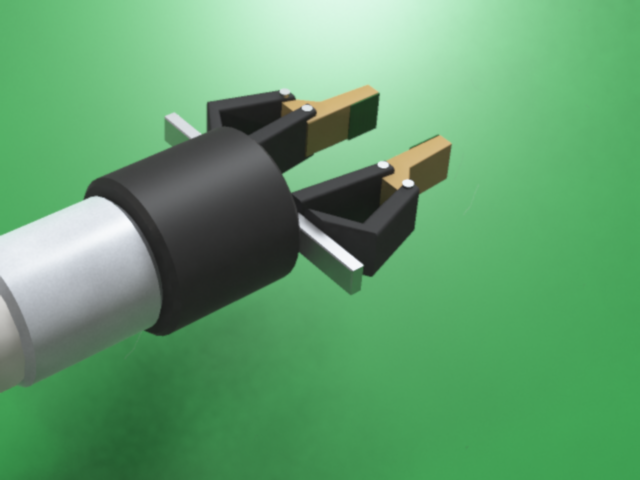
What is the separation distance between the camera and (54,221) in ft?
1.822

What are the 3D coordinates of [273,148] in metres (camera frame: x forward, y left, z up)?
(0.632, 0.019, 0.038)

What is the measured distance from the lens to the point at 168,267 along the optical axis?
556 millimetres

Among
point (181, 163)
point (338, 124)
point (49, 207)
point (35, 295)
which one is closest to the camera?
point (35, 295)

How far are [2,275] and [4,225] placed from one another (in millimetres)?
170

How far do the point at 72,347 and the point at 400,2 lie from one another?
1.064 feet

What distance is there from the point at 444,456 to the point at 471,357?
0.169ft

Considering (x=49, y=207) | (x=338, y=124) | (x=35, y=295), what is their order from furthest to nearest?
1. (x=49, y=207)
2. (x=338, y=124)
3. (x=35, y=295)

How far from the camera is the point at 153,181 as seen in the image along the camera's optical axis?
566mm

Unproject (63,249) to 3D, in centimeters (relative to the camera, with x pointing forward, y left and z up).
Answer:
(54.4, 9.2, -0.3)

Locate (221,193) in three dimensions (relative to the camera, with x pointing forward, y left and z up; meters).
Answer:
(0.570, 0.037, 0.017)

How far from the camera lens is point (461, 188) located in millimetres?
752

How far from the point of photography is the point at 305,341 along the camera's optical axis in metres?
0.701

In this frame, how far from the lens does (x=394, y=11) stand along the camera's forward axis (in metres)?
0.790

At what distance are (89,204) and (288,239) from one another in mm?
78

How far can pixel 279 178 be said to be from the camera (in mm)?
583

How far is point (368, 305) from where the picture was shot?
0.715 metres

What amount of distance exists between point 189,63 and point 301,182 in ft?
0.273

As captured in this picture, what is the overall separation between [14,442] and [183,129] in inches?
6.06

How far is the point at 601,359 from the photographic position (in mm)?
727

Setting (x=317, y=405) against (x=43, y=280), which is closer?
(x=43, y=280)
